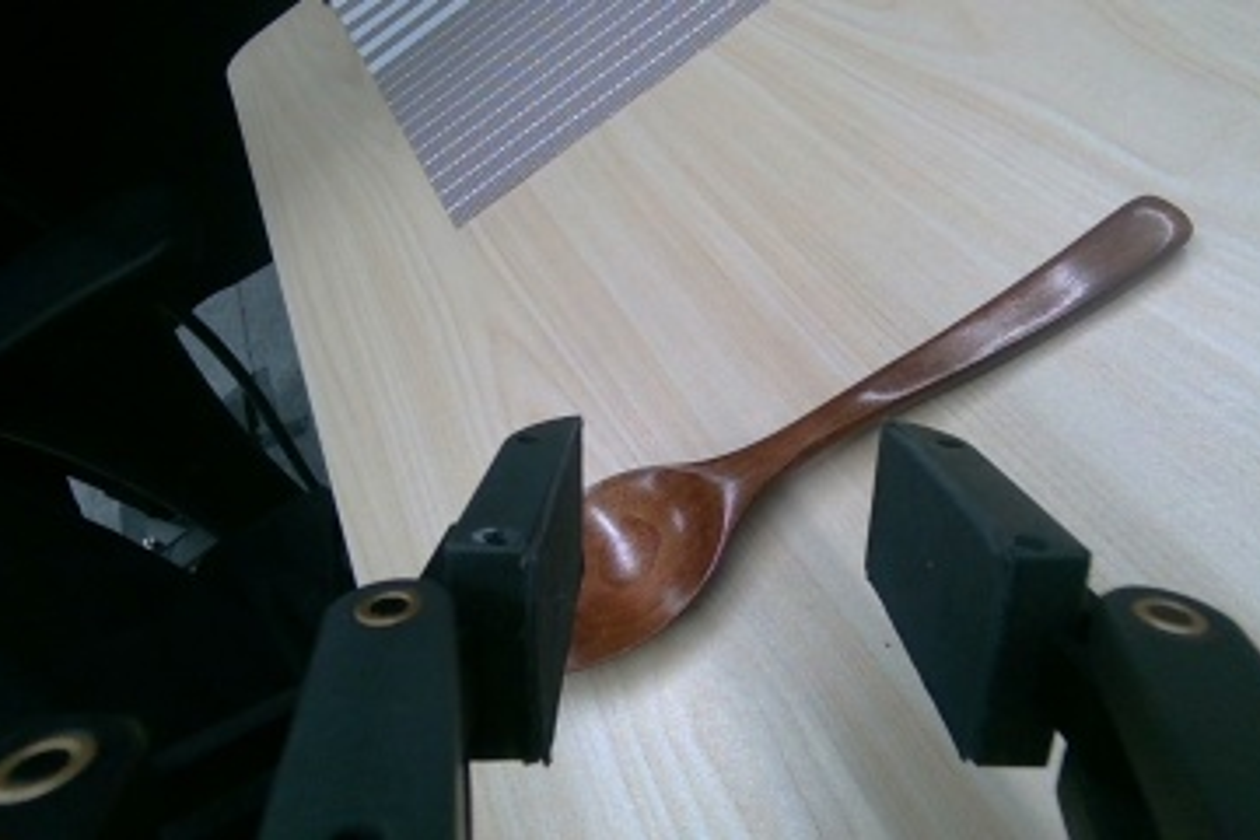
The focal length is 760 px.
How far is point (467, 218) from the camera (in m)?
0.281
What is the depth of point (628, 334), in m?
0.220
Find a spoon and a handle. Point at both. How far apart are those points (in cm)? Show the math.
Spoon: at (663, 512), depth ≈ 17.2 cm
Handle: at (1142, 236), depth ≈ 16.5 cm
Gap across the image ≈ 12.1 cm
Depth gap = 17.2 - 16.5 = 0.7 cm
Distance = sqrt(gap across the image^2 + depth gap^2) = sqrt(12.1^2 + 0.7^2) = 12.1 cm
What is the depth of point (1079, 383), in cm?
16.2
